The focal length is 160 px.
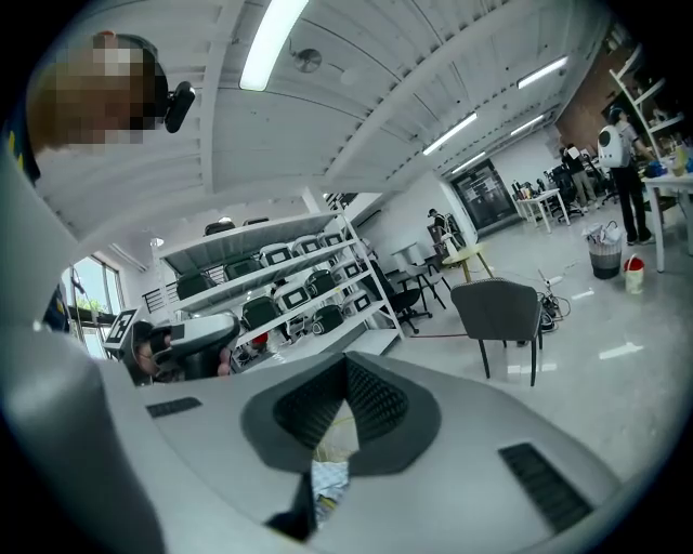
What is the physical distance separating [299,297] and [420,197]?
463.2cm

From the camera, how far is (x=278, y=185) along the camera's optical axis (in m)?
2.189

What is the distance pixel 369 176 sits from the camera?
3.506 meters

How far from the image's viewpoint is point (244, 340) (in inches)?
43.80

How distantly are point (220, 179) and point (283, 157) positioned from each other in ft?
2.938

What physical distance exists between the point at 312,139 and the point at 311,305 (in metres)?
2.141

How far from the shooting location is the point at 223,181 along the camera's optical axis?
5.603ft

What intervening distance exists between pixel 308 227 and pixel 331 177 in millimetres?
1326

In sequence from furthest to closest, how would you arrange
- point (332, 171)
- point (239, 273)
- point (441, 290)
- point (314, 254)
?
point (441, 290), point (332, 171), point (314, 254), point (239, 273)

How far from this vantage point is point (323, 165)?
244.7cm

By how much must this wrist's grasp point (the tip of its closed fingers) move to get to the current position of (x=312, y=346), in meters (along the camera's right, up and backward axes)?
(-0.340, -0.670, -1.401)

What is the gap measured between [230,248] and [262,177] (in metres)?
1.346

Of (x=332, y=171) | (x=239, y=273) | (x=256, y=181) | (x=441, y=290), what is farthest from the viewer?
(x=441, y=290)

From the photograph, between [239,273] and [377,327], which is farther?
[377,327]

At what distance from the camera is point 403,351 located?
5.772 ft

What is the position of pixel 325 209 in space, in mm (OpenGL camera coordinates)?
(-353, 1016, -2472)

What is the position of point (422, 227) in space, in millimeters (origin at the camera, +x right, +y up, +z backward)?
(2292, 1396, -4630)

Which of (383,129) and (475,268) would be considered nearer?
(383,129)

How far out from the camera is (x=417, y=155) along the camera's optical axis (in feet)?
10.457

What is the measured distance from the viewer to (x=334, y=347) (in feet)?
6.975

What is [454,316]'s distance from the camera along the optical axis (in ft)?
6.105

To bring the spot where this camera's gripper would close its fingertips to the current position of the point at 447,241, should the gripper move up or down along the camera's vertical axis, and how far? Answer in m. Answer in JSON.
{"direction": "up", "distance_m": 0.413}

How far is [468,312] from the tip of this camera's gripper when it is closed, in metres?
0.927

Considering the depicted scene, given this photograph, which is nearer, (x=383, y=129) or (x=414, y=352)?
(x=414, y=352)

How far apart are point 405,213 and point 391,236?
885 mm

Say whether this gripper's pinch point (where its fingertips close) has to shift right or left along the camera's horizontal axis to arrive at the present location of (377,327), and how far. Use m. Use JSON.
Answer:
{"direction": "right", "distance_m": 0.454}

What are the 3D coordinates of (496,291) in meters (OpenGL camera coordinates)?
(0.656, -0.080, -0.572)
